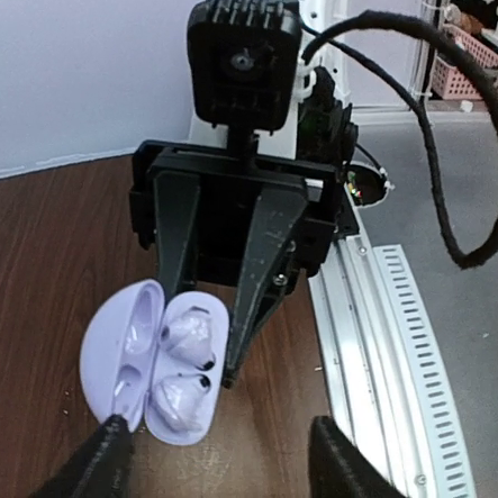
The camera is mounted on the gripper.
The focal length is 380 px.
Tell me the distance from the viewpoint to the lavender charging case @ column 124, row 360. Use a full sentence.
The camera is separated from the lavender charging case by 9.6 centimetres.
What translation, sideways and vertical only, points the jaws at the earbud @ column 177, row 399? Use a full sentence.
The planar move that aligns the end effector with the earbud @ column 177, row 399 is 1.2 centimetres to the left and 0.6 centimetres up.
Am I to the right of the lavender charging case, meaning I should slide left?
yes
What is the forward (approach-axis) distance from the jaw tips to the earbud @ column 177, row 399? Use a full sentence.
Counting only the direction the gripper points, the earbud @ column 177, row 399 is ahead of the jaw tips by 0.8 centimetres.
